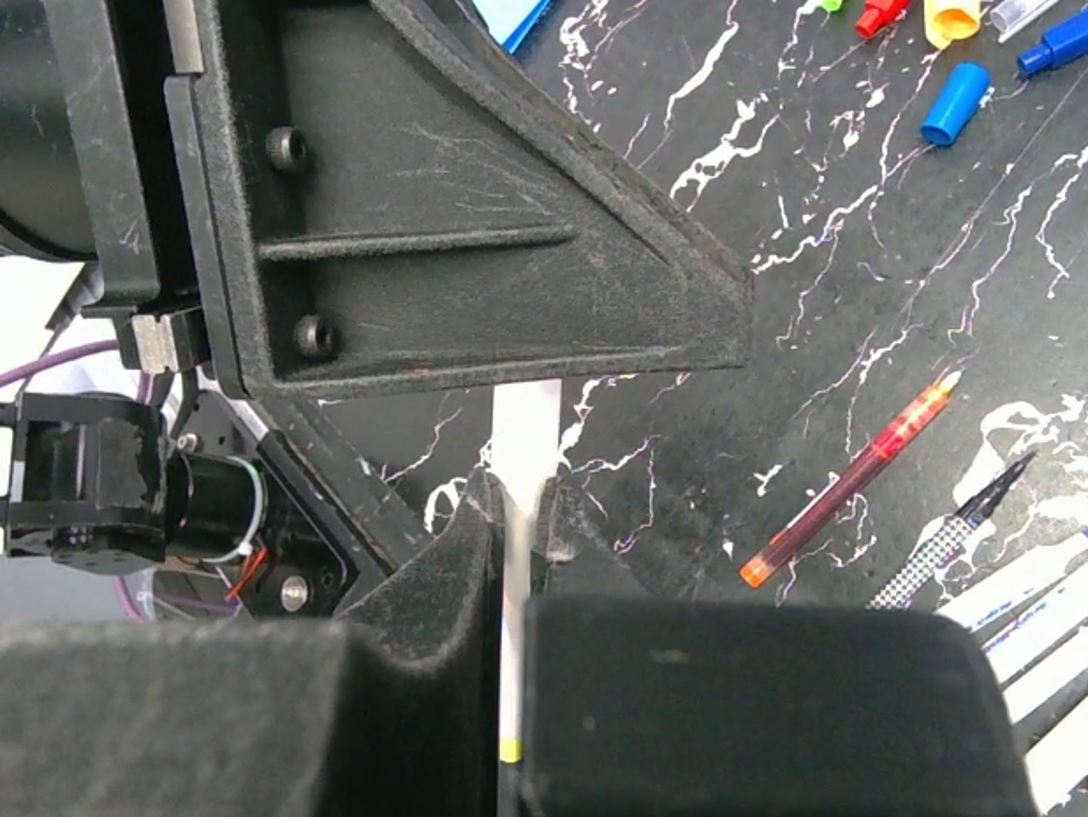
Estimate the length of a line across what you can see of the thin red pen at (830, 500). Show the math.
Actual span ~ 12.1 cm
Opposite edges: (747, 582), (960, 374)
Span in pixels = sqrt((960 - 747)**2 + (582 - 374)**2) = 298 px
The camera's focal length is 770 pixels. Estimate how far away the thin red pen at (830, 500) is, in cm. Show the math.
Depth = focal length * actual span / span in pixels = 770 * 12.1 / 298 = 31.3 cm
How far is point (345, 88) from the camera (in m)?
0.120
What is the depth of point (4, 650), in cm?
3.2
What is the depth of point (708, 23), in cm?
40.7
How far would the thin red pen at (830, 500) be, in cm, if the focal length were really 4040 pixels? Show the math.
Depth = focal length * actual span / span in pixels = 4040 * 12.1 / 298 = 164.0 cm
